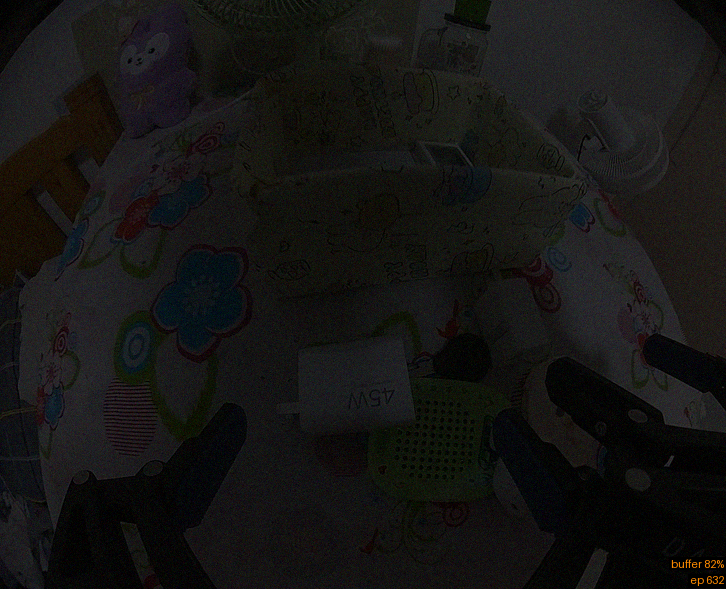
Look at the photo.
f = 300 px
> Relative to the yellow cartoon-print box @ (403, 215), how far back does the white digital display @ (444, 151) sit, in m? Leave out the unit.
0.110
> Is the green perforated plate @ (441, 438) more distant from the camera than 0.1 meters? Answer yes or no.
Yes.
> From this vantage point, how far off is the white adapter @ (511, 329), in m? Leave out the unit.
0.154
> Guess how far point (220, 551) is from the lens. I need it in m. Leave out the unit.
0.112
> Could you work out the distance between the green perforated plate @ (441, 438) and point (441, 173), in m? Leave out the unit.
0.137
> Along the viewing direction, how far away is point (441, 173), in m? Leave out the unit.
0.117
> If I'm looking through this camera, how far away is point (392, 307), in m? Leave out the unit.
0.196
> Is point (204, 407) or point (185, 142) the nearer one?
point (204, 407)
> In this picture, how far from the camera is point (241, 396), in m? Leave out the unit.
0.163
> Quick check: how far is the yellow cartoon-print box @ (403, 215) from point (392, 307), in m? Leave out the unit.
0.077
